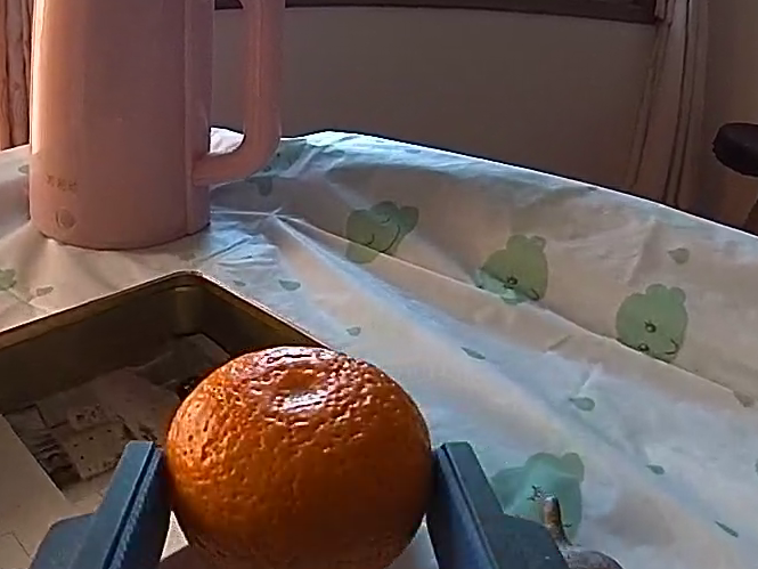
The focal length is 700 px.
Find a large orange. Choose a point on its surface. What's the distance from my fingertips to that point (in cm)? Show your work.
Where the fingertips would meet: pixel (298, 469), depth ≈ 12.9 cm
Large orange: pixel (294, 450), depth ≈ 10.2 cm
Ahead = object depth − fingertip depth = 10.2 − 12.9 = -2.7 cm
Right of the fingertips ≈ -0.1 cm
Down from the fingertips ≈ -1.1 cm
Total distance = √(ahead² + right² + down²) = √((-2.7)² + (-0.1)² + (-1.1)²) = 2.9 cm
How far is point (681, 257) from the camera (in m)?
0.382
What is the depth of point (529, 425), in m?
0.308
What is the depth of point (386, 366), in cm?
35.9
